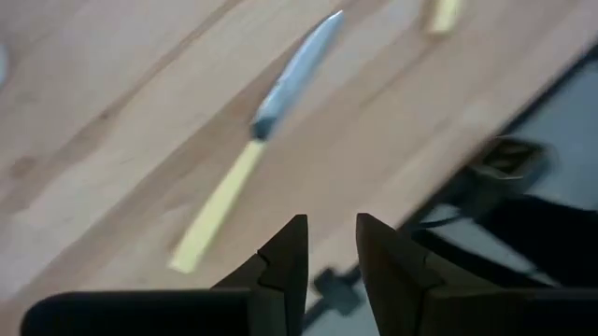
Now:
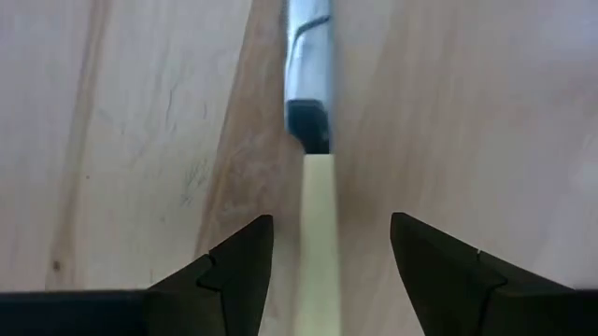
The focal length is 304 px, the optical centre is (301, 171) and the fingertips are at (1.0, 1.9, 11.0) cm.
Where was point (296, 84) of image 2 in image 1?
[269, 106]
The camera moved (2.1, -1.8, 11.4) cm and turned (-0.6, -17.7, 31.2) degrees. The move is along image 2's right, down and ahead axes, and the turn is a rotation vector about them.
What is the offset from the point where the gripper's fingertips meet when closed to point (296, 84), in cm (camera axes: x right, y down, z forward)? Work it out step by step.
Match in image 1: (269, 106)
Lens distortion: small
Without the rotation = (269, 106) rotated by (0.6, 17.7, -31.2) degrees = (329, 104)
Shift in x = 329 - 296 = 33 px
Pixels from centre = 329 - 301 = 28 px
Depth = (focal length × move right - pixels from centre × move ahead) / shift = (304 × 2.1 - 28 × 11.4) / 33 = (638.4 - 319.2) / 33 = 319.2 / 33 = 9.7 cm
Right of the camera = (x - centre x) × depth / focal length = (296 - 301) × 9.7 / 304 = -0.2 cm
Down from the camera = (y - centre y) × depth / focal length = (84 - 171) × 9.7 / 304 = -2.8 cm
From the fingertips = (right, down, depth) - fingertips = (-0.2, -2.8, 9.7) - (1.0, 1.9, 11.0) = (-1.2, -4.7, -1.3) cm
Between the fingers? no
